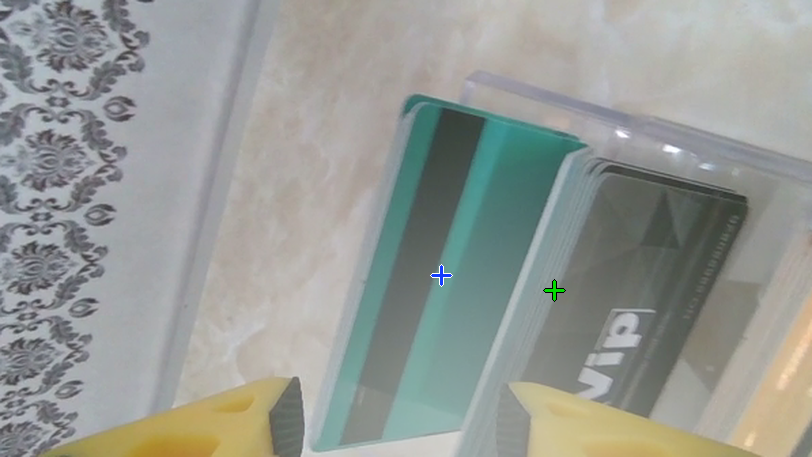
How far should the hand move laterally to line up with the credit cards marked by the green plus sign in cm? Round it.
3 cm to the right
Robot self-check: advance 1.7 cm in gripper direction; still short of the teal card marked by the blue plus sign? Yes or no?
yes
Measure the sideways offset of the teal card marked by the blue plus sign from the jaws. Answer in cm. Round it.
1 cm to the right
